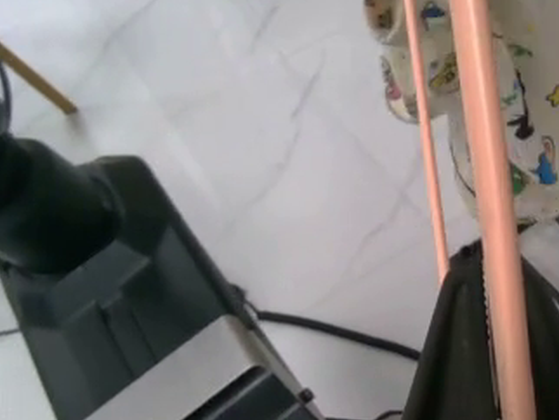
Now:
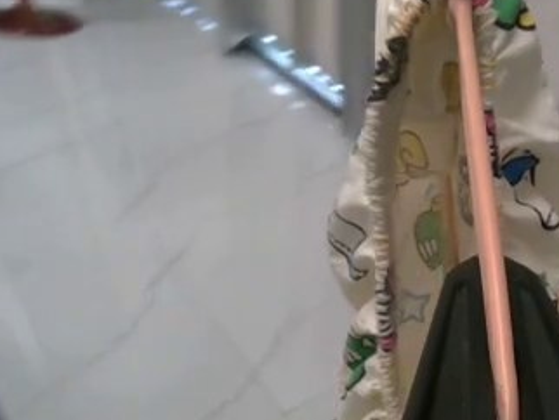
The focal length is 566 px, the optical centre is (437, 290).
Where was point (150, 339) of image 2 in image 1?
[304, 168]
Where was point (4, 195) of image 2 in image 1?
[147, 40]
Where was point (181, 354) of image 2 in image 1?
[334, 181]
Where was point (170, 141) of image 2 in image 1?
out of view
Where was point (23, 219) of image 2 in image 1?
[170, 63]
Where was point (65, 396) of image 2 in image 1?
[246, 228]
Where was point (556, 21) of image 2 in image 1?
out of view
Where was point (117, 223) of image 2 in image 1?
[250, 53]
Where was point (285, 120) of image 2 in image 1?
out of view
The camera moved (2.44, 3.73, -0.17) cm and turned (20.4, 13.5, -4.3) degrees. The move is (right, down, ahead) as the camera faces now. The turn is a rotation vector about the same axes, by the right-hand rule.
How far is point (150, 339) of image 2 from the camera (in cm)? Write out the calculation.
In image 1: (304, 168)
Lens distortion: small
With the camera's turn undone = (304, 168) rotated by (-20.4, -13.5, 4.3) degrees = (157, 355)
Parallax in y = 355 - 339 = 16 px
Pixels from centre = 355 - 290 = 65 px
Depth = (focal length × move down - pixels from centre × move ahead) / parallax = (566 × 3.73 - 65 × (-0.17)) / 16 = (2111.18 - (-11.05)) / 16 = 2122.23 / 16 = 132.6 cm
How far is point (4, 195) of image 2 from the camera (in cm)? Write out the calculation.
In image 1: (147, 40)
Lens distortion: too large to triangulate
Depth by eye ≈ 165.4 cm
